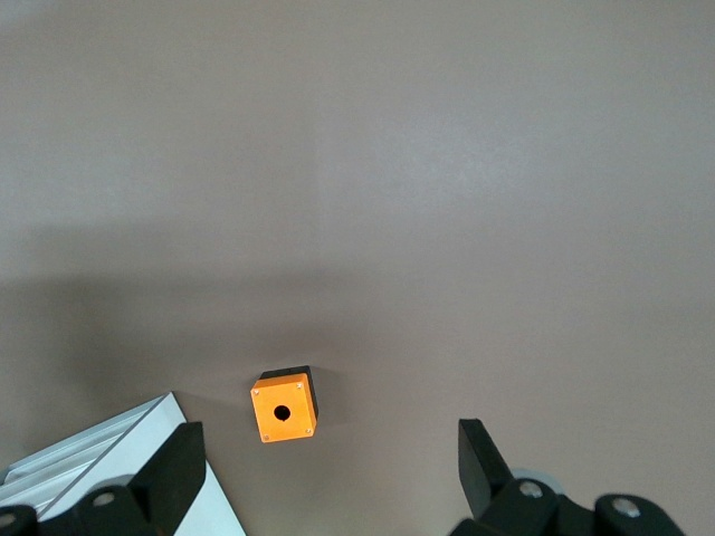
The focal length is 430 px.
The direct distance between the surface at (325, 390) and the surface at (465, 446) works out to 0.514 m.
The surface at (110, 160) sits 0.597 m from the camera.
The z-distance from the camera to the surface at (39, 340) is 0.638 m.
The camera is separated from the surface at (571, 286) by 0.600 m.
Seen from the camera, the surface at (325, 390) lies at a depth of 0.634 m.
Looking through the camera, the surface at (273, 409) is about 0.574 m away.
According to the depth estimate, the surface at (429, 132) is 0.578 m from the camera.
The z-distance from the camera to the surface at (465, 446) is 0.141 m.
